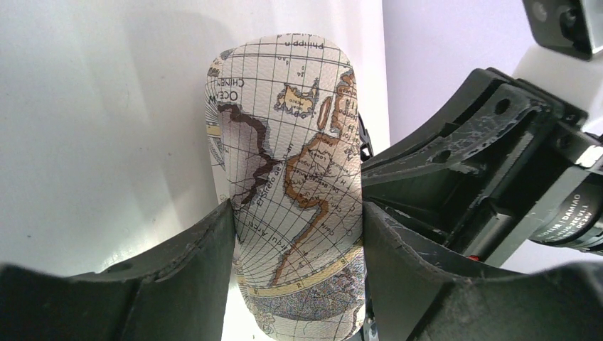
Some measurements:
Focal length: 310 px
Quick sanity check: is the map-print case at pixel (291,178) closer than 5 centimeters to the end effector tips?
yes
